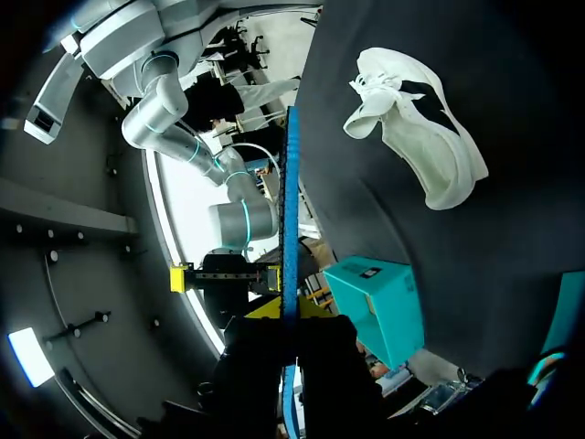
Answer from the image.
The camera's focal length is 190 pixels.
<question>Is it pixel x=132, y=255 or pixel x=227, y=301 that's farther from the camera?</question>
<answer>pixel x=132, y=255</answer>
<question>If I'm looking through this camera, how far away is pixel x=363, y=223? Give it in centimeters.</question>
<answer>58.6</answer>
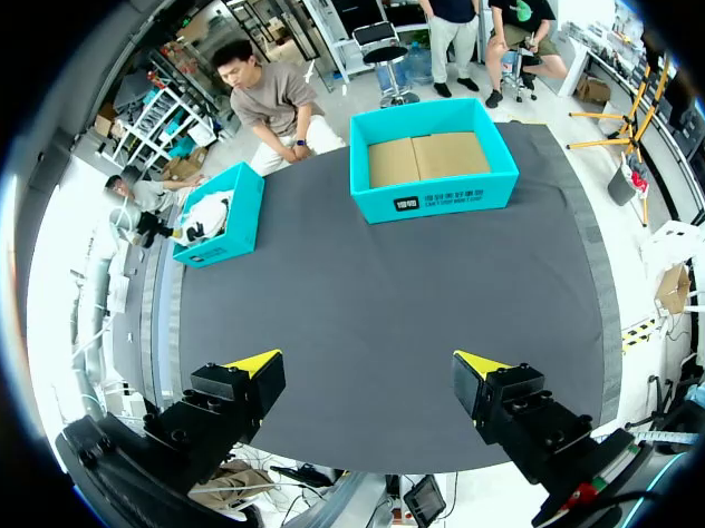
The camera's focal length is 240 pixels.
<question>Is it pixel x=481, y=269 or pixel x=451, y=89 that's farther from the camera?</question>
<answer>pixel x=451, y=89</answer>
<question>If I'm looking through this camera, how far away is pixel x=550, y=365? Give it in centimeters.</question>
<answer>35.1</answer>
